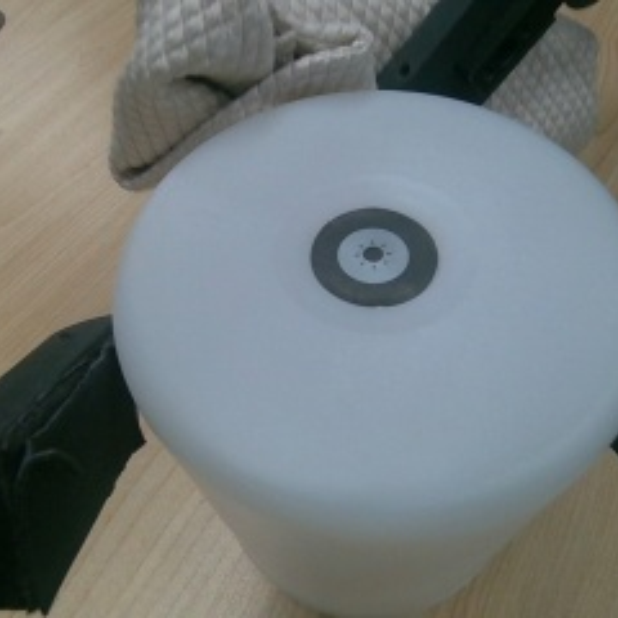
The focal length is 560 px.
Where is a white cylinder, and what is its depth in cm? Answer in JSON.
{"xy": [387, 387], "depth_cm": 6.4}
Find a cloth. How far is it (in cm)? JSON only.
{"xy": [230, 57], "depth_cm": 10.0}
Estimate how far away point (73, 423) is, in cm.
7.4
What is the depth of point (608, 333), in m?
0.067
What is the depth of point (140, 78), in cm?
10.4
